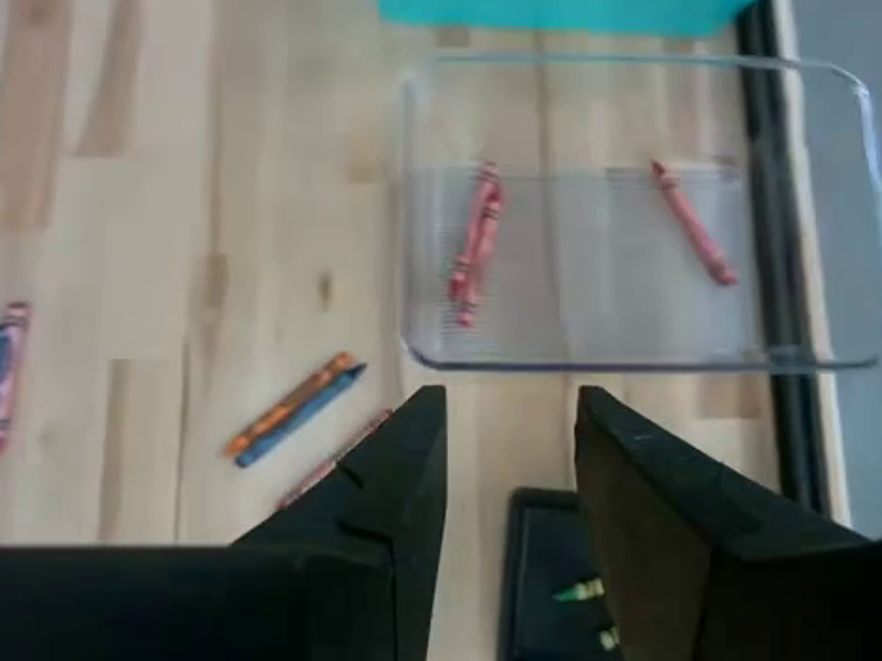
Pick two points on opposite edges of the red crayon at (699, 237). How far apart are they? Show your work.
Actual size ≈ 9.1 cm
Edges: (655, 161), (727, 284)
Size in pixels = √((727 - 655)² + (284 - 161)²) = 143 px
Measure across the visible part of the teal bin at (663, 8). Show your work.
Actual size ≈ 23.3 cm
Edges: (380, 8), (741, 8)
Size in pixels = 741 - 380 = 361 px
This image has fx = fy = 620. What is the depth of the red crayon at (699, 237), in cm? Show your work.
Distance from the camera = focal length · actual size / size in pixels = 620 · 9.1 / 143 = 39.5 cm
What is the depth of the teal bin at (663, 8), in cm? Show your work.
Distance from the camera = focal length · actual size / size in pixels = 620 · 23.3 / 361 = 40.0 cm
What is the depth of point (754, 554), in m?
0.06
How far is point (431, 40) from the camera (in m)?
0.41
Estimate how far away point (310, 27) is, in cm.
40.8
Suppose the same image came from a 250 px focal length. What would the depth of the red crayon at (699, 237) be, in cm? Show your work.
Distance from the camera = focal length · actual size / size in pixels = 250 · 9.1 / 143 = 15.9 cm
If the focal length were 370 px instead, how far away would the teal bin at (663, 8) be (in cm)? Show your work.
Distance from the camera = focal length · actual size / size in pixels = 370 · 23.3 / 361 = 23.9 cm
